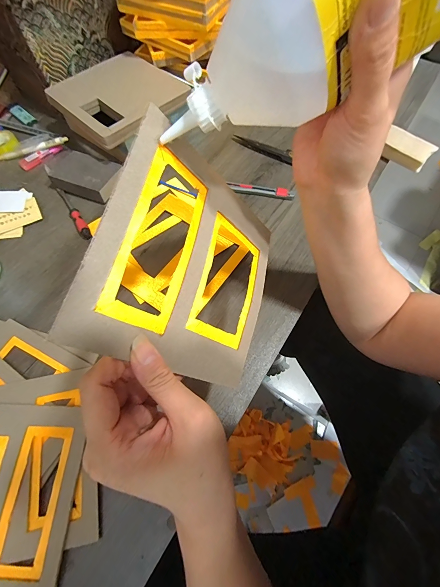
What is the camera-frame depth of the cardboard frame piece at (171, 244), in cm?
22.2
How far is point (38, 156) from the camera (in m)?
0.49
